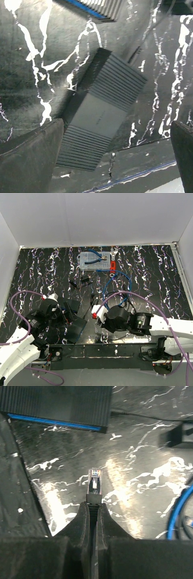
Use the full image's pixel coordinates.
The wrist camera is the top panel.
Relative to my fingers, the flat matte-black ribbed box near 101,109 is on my left.
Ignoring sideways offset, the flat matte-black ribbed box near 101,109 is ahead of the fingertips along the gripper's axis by 1.8 inches.
